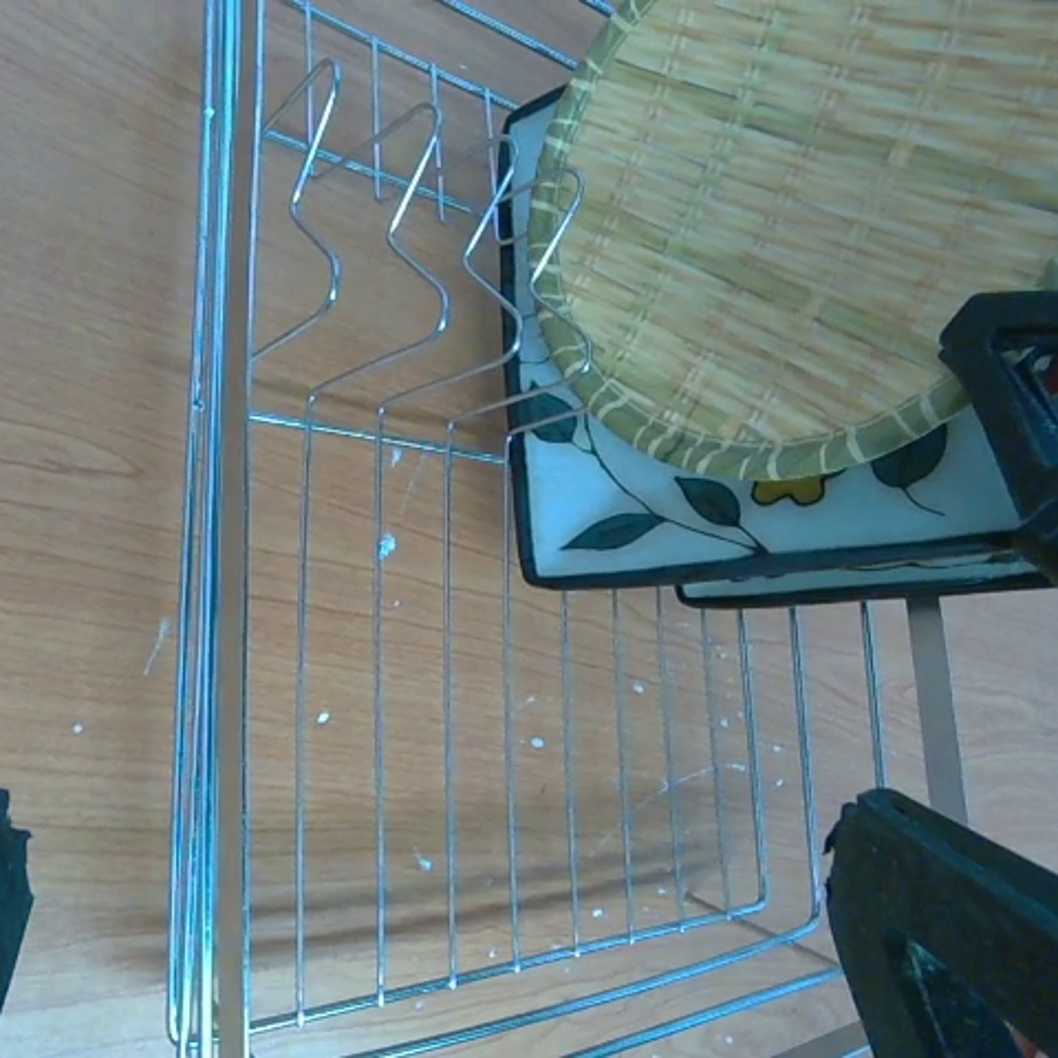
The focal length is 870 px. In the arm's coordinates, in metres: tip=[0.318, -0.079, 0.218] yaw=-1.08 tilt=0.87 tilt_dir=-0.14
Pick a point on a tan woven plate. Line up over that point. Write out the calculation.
Tan woven plate: pixel (812, 175)
Going straight down, the gripper lands at: (43, 775)
Error right in the picture ~ 0.189 m
Error up in the picture ~ 0.189 m
Picture right, in the arm's axes = (cos(yaw), sin(yaw)) = (cos(-1.08), sin(-1.08)) = (0.471, -0.882)
Picture up, in the arm's axes = (-sin(yaw), cos(yaw)) = (0.882, 0.471)
Move = error right * picture right + error up * picture up = 0.189 * (0.471, -0.882) + 0.189 * (0.882, 0.471) = (0.256, -0.078) m
Target = tip + move = (0.318, -0.079) + (0.256, -0.078) = (0.574, -0.157) m
Distance to move = sqrt(0.256**2 + (-0.078)**2) = 0.268 m
Lined up before the move (within 0.02 m)? 0.268 >= 0.02, so no
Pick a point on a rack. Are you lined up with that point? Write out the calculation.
Rack: pixel (547, 810)
Going straight down, the gripper lands at: (43, 775)
Error right in the picture ~ 0.203 m
Error up in the picture ~ -0.020 m
Picture right, in the arm's axes = (cos(yaw), sin(yaw)) = (cos(-1.08), sin(-1.08)) = (0.471, -0.882)
Picture up, in the arm's axes = (-sin(yaw), cos(yaw)) = (0.882, 0.471)
Move = error right * picture right + error up * picture up = 0.203 * (0.471, -0.882) + (-0.020) * (0.882, 0.471) = (0.078, -0.188) m
Target = tip + move = (0.318, -0.079) + (0.078, -0.188) = (0.396, -0.267) m
Distance to move = sqrt(0.078**2 + (-0.188)**2) = 0.204 m
Lined up (within 0.02 m)? 0.204 >= 0.02, so no
